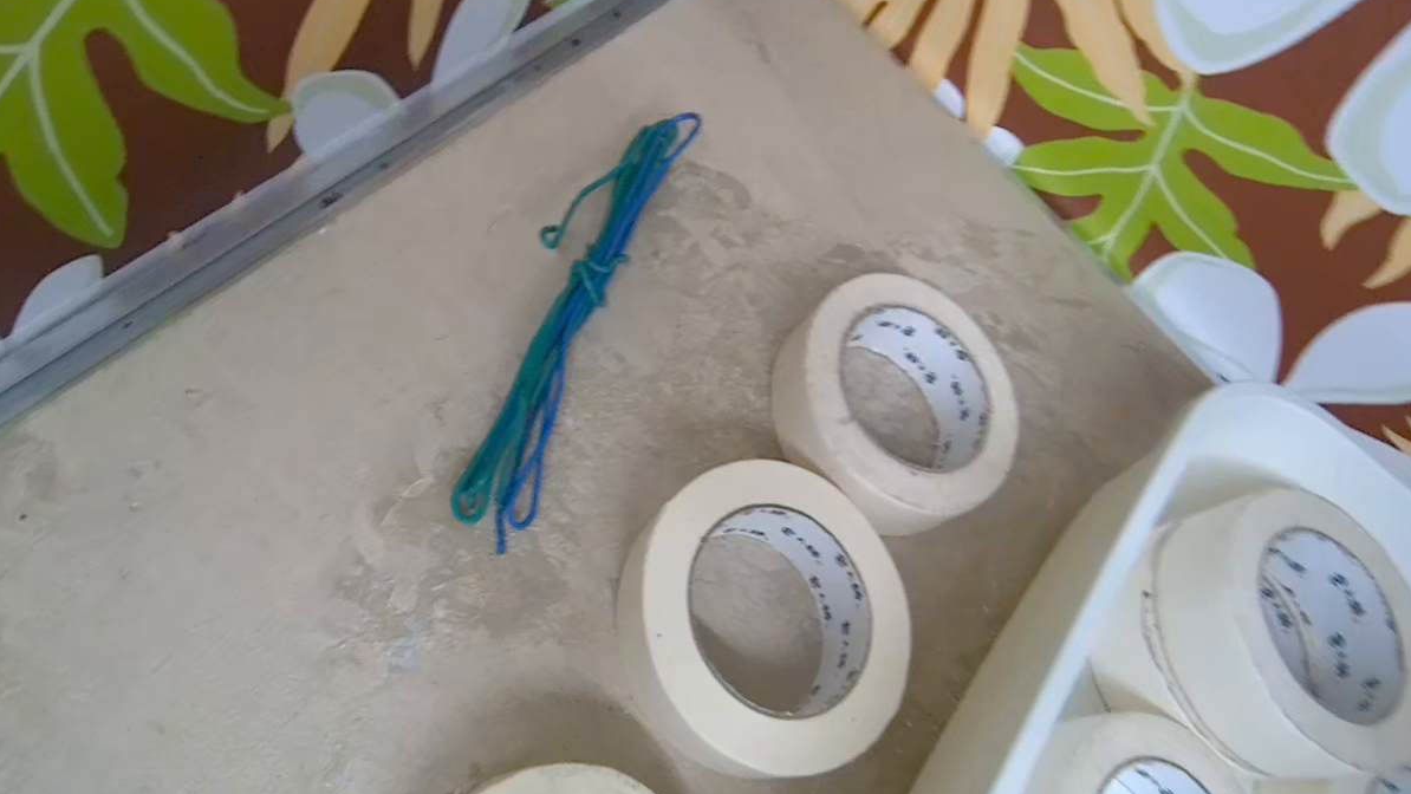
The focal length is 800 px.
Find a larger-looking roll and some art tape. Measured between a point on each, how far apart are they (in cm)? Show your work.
Larger-looking roll: pixel (1265, 636), depth ≈ 32.9 cm
Art tape: pixel (886, 316), depth ≈ 38.9 cm
Difference across the image ≈ 19.3 cm
Depth difference = 38.9 − 32.9 = 6.0 cm
Total distance = √(difference across the image² + depth difference²) = √(19.3² + 6.0²) = 20.2 cm
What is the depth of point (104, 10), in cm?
26.3
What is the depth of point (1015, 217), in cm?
49.1
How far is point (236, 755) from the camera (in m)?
0.274
